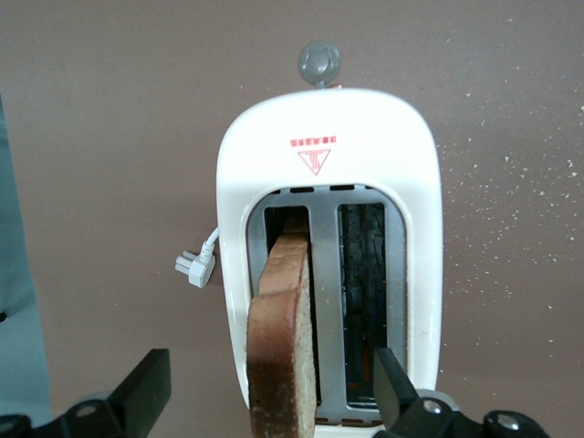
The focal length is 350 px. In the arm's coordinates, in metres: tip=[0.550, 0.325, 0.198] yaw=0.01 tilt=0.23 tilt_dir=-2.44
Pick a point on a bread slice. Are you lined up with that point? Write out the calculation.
Bread slice: at (280, 362)
Where the gripper would land: (272, 356)
Offset right in the image ≈ 0.010 m
Offset up in the image ≈ 0.014 m
Image right, in the arm's axes = (cos(yaw), sin(yaw)) = (cos(0.01), sin(0.01)) = (1.000, 0.010)
Image up, in the arm's axes = (-sin(yaw), cos(yaw)) = (-0.010, 1.000)
Move = offset right × image right + offset up × image up = 0.010 × (1.000, 0.010) + 0.014 × (-0.010, 1.000) = (0.010, 0.014) m
Goal = tip + move = (0.550, 0.325) + (0.010, 0.014) = (0.560, 0.339) m
Length of the move = √(0.010² + 0.014²) = 0.017 m
Lined up (within 0.02 m)? 0.017 < 0.02, so yes
